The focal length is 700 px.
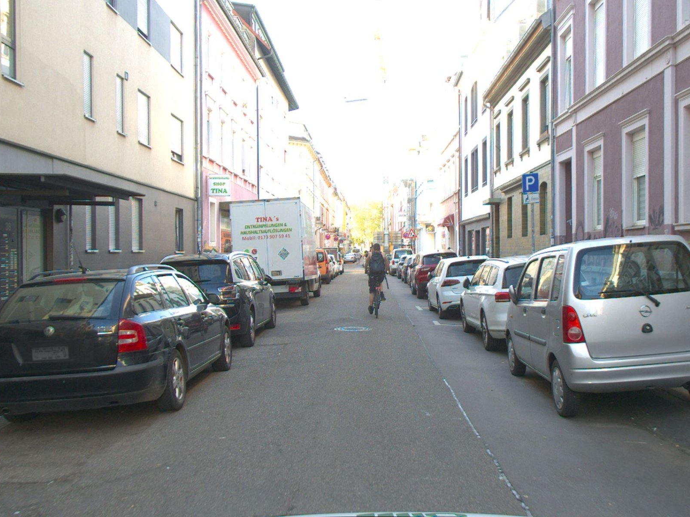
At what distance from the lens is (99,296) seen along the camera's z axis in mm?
6773

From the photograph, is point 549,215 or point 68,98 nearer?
point 68,98

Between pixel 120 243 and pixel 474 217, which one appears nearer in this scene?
pixel 120 243

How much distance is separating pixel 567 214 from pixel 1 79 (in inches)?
593

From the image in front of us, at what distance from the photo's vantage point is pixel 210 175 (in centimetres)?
2685

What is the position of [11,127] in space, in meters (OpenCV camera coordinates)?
(-5.81, -2.18, 12.41)

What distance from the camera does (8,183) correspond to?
38.4 ft

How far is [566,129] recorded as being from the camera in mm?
19646

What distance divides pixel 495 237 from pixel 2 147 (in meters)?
22.7

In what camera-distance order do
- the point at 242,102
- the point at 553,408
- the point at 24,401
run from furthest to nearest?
the point at 242,102
the point at 553,408
the point at 24,401

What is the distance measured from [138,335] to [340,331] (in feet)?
23.9

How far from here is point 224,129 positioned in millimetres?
30933

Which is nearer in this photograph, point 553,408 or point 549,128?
point 553,408

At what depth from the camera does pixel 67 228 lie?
14.6 metres

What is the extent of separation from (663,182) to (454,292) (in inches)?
221

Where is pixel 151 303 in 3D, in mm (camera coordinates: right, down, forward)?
(-1831, 402, 6696)

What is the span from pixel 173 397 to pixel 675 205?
9.85m

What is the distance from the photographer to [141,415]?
6897mm

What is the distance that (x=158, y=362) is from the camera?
6613 millimetres

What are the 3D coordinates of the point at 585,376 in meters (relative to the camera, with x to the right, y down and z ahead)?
(2.24, 1.05, 6.41)

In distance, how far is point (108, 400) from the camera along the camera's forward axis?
634 centimetres

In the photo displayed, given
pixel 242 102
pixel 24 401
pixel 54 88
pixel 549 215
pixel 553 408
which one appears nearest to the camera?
pixel 24 401

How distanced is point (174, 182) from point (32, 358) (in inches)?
662
